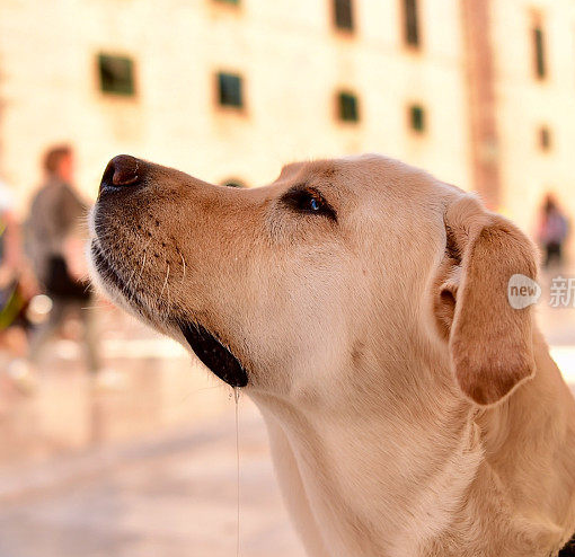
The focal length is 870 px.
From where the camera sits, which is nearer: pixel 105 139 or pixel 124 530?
pixel 124 530

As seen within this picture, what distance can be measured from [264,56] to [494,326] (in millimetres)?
19077

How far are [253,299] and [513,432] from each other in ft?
1.80

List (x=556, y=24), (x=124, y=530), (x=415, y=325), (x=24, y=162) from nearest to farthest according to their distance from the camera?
(x=415, y=325) → (x=124, y=530) → (x=24, y=162) → (x=556, y=24)

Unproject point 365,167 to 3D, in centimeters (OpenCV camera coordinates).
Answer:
(17, -23, 185)

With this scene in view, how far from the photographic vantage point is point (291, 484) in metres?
1.76

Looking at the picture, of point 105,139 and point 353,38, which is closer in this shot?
point 105,139

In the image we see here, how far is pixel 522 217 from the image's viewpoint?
27764 mm

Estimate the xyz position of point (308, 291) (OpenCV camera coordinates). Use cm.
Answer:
(4, 3, 171)

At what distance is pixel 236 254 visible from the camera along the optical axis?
1740mm

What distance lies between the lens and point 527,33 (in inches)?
1119

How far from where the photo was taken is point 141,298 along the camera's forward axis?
67.8 inches

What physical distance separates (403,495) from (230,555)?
1943 mm

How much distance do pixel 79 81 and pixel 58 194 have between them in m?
9.97

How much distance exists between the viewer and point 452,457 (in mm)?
1511

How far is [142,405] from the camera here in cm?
647

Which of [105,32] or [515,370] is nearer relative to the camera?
[515,370]

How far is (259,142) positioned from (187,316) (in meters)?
18.2

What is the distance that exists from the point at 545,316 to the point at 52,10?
10.2m

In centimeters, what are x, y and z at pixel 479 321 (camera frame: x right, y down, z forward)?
(31, 7, 141)

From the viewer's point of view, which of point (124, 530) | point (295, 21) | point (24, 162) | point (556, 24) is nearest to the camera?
point (124, 530)

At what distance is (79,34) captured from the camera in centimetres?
1630

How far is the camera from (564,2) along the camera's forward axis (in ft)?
96.0
